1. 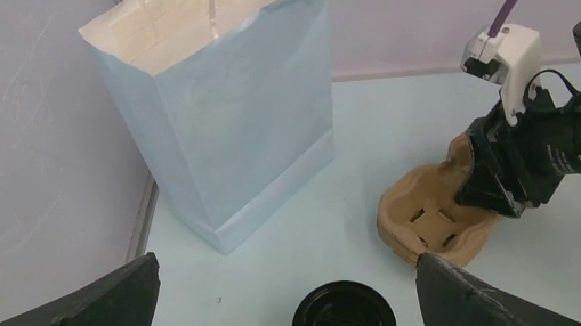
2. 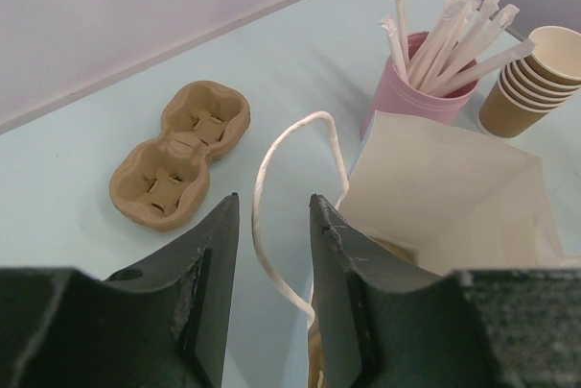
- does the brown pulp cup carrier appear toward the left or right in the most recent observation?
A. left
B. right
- A.
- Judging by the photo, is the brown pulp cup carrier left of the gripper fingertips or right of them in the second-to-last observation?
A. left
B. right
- B.
